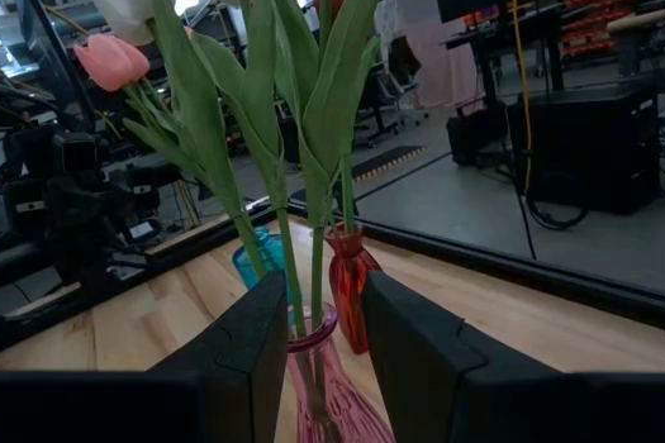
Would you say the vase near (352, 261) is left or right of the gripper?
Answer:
Right.
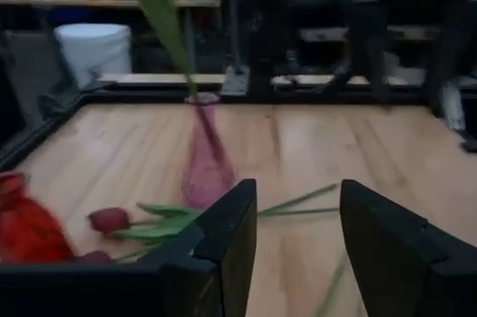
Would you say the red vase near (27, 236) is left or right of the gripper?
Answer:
Left.
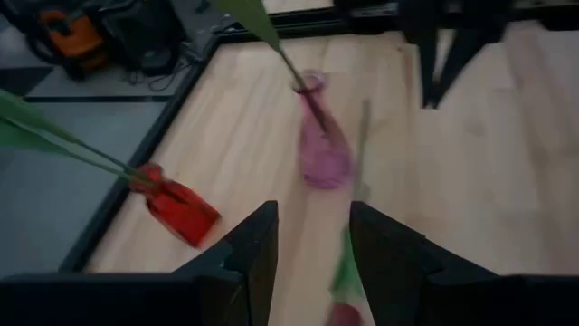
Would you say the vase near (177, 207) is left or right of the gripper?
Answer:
Left.
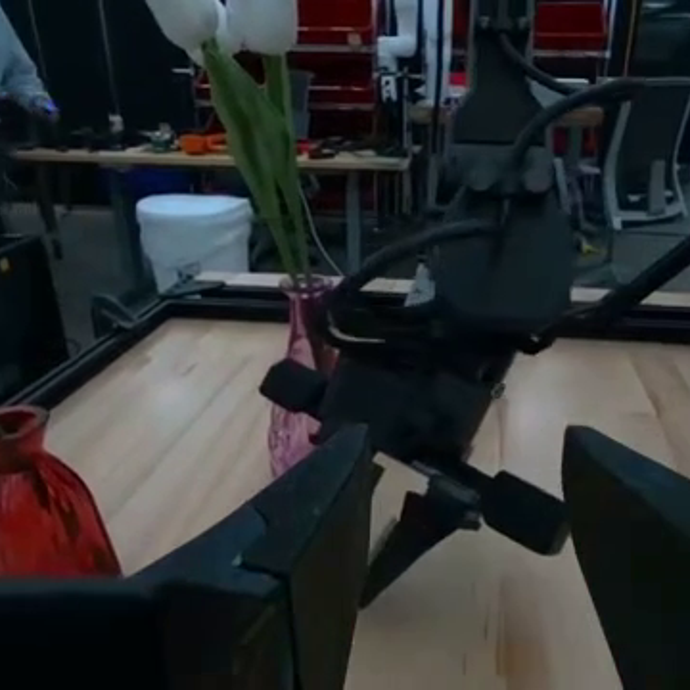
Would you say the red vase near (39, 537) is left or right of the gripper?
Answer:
Left.
